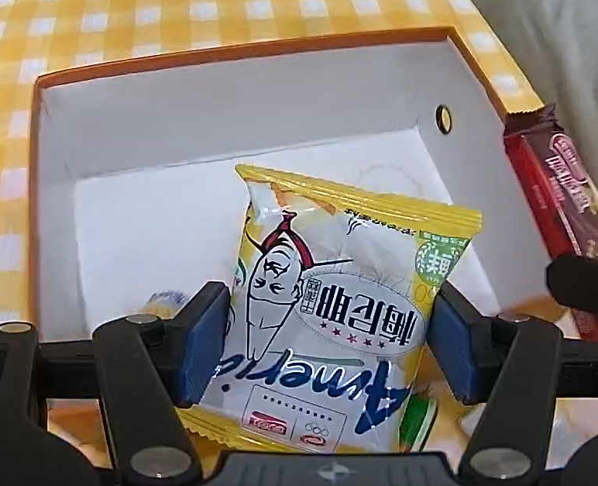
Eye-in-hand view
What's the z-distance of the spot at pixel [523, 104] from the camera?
Approximately 51.6 centimetres.

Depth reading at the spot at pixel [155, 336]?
Roughly 11.1 centimetres.

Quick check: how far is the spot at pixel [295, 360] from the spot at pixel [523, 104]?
Somewhere around 45.7 centimetres.

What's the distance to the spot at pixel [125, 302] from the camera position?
Approximately 38.8 centimetres.

